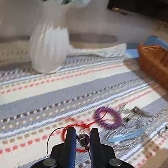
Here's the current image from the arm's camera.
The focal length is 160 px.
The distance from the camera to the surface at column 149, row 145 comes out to 268 mm.
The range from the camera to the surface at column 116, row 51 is 533 mm.
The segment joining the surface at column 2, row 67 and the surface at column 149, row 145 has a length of 369 mm.
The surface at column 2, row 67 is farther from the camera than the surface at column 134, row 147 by 82 mm.
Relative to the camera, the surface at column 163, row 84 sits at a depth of 435 mm.
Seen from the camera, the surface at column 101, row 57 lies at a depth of 491 mm.
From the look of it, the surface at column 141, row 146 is 262 mm from the camera.
